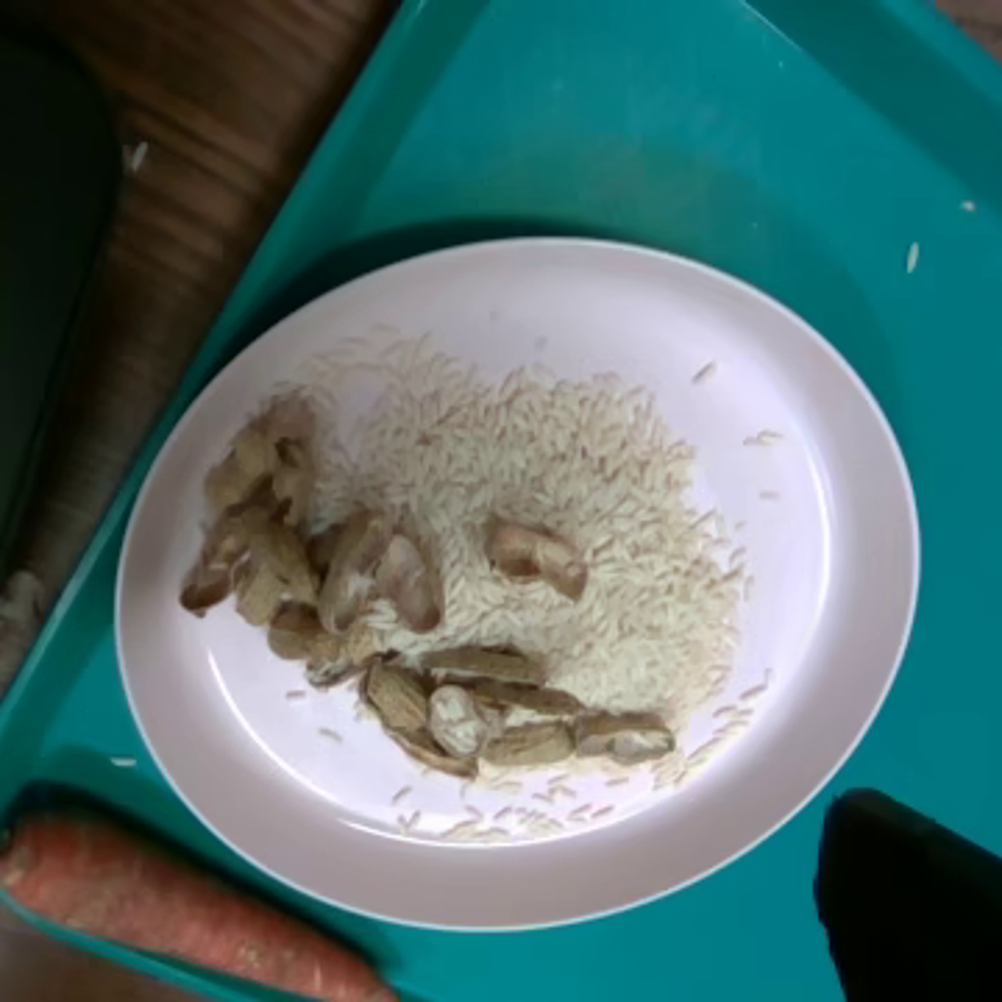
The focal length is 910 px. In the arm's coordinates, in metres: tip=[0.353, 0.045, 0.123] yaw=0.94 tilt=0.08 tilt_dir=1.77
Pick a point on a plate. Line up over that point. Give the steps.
Plate: pixel (285, 769)
Going straight down, the gripper lands at: (370, 457)
Offset right in the image ≈ -0.022 m
Offset up in the image ≈ -0.090 m
Image right, in the arm's axes = (cos(yaw), sin(yaw)) = (cos(0.94), sin(0.94)) = (0.590, 0.808)
Image up, in the arm's axes = (-sin(yaw), cos(yaw)) = (-0.808, 0.590)
Move = offset right * image right + offset up * image up = -0.022 * (0.590, 0.808) + (-0.090) * (-0.808, 0.590) = (0.060, -0.071) m
New position = tip + move = (0.353, 0.045) + (0.060, -0.071) = (0.413, -0.026) m
Distance to move = sqrt(0.060^2 + (-0.071)^2) = 0.093 m
Lined up before the move (within 0.02 m)? 0.093 >= 0.02, so no
